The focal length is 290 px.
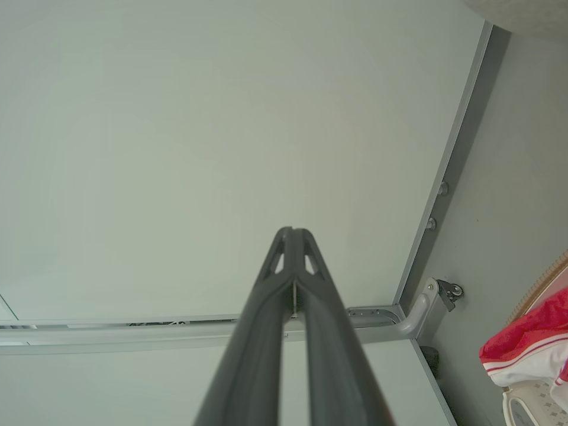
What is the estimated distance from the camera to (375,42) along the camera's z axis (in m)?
0.540

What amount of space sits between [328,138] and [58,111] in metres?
0.547

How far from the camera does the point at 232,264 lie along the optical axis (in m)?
0.798

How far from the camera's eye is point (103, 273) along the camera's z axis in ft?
2.500

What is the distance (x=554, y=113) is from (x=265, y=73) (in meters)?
0.517

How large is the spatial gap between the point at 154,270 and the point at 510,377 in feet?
2.532

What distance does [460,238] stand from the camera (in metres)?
0.733

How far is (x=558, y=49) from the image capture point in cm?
46.3

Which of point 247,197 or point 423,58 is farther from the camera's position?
point 247,197

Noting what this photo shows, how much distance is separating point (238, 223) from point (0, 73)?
547mm

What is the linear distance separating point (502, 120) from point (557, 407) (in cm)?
52.0

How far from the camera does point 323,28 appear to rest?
1.715 ft

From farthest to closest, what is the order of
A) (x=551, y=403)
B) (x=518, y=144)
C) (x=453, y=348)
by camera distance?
(x=453, y=348)
(x=518, y=144)
(x=551, y=403)

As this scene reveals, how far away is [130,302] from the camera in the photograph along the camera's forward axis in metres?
0.828

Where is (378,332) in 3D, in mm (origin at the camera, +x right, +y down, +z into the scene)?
(267, 336, 810)

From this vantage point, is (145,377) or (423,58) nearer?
(423,58)

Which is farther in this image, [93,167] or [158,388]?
[158,388]

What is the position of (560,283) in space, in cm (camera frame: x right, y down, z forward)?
(35.0, 9.0, 35.3)

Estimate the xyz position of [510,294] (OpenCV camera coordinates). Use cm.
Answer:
(46.5, 16.8, 58.0)

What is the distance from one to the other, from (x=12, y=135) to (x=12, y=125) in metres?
0.024

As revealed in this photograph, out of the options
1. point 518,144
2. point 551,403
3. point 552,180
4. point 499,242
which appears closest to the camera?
point 551,403

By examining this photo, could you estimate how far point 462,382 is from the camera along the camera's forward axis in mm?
727

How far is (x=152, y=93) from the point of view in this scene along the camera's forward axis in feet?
1.829
